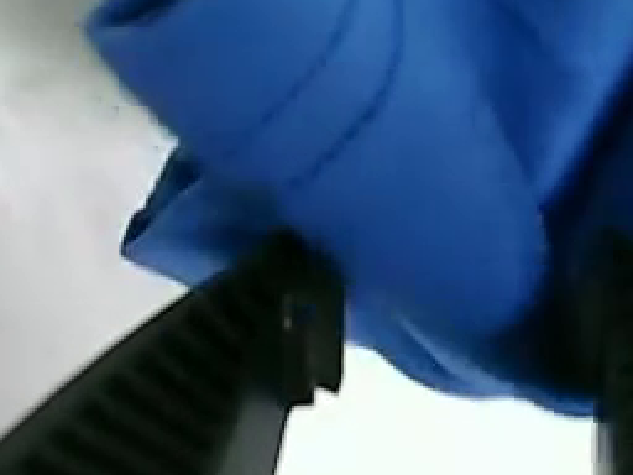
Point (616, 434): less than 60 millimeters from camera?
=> No
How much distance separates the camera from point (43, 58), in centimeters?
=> 17.8 centimeters
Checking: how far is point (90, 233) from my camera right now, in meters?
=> 0.196 meters
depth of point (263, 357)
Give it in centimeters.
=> 11.8 centimeters
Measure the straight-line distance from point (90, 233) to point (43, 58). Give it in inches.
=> 1.3 inches
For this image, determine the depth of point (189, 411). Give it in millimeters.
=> 105 millimeters
